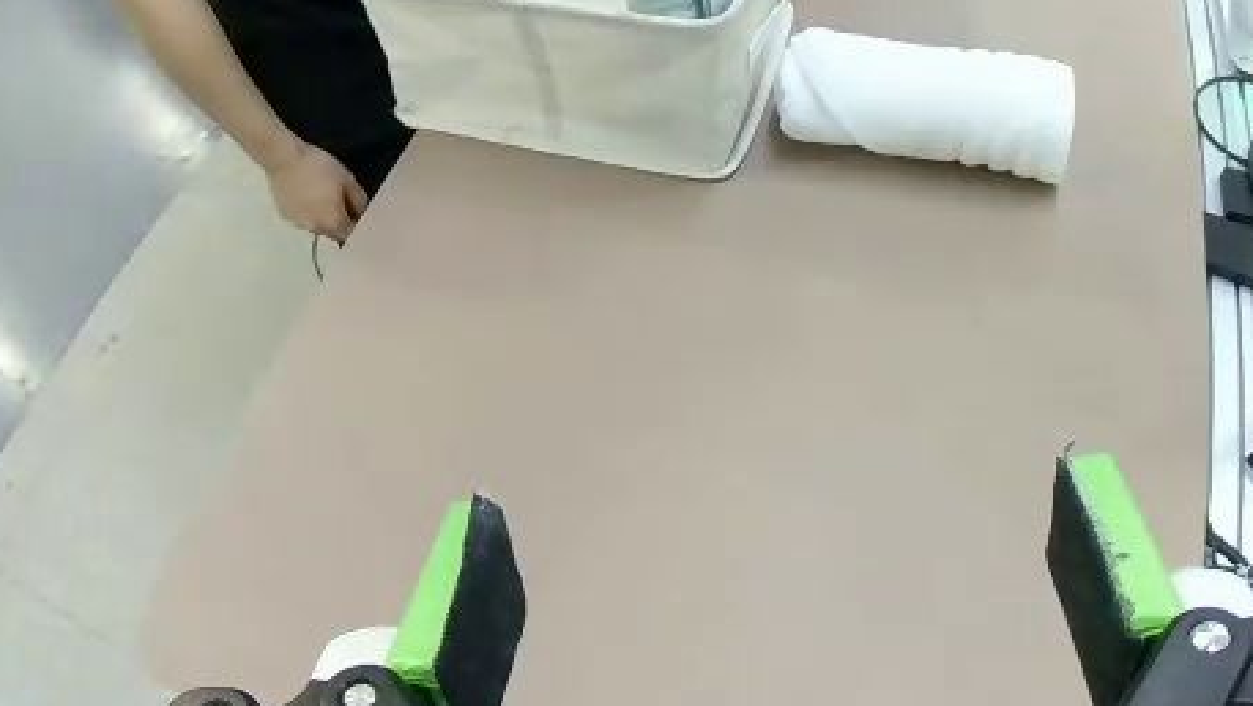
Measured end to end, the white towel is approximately 20.8 centimetres.
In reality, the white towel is 7.9 centimetres wide.
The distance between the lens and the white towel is 66.1 centimetres.
